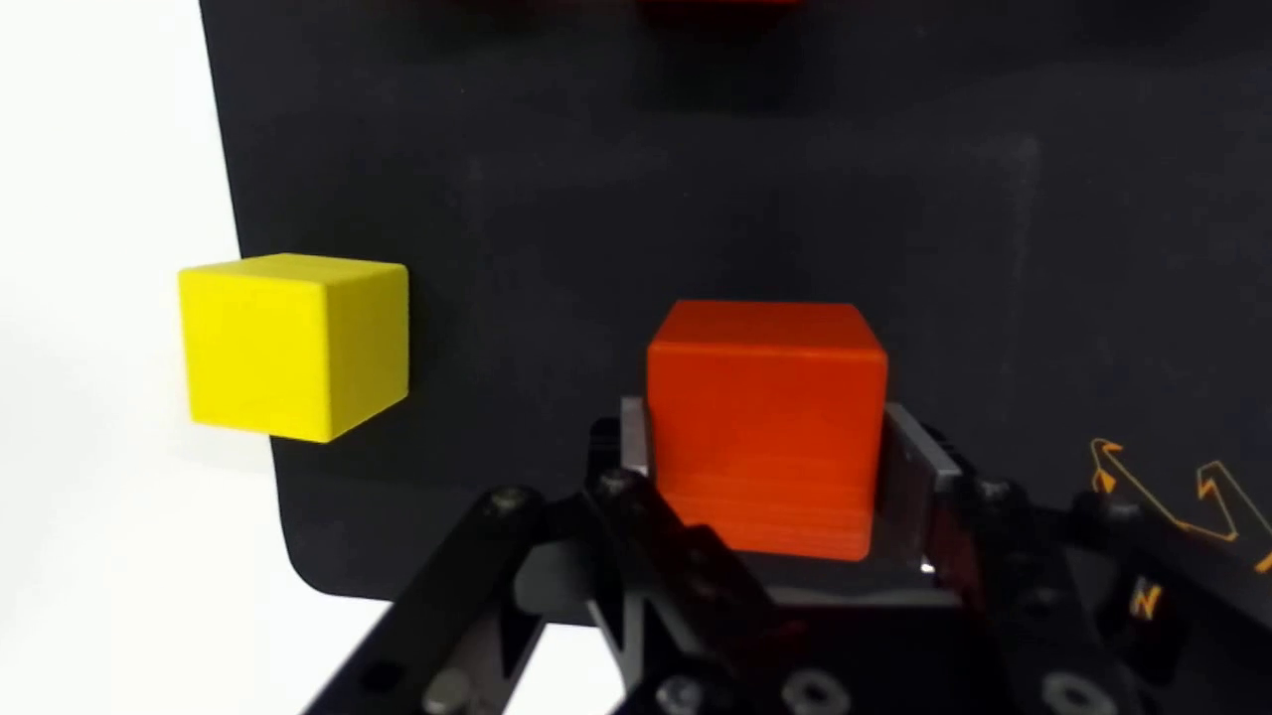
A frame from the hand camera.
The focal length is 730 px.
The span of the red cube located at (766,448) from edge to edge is 5.0 cm.
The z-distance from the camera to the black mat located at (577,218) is 24.1 cm.
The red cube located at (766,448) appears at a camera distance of 16.0 cm.
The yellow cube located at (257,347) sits 21.5 cm from the camera.
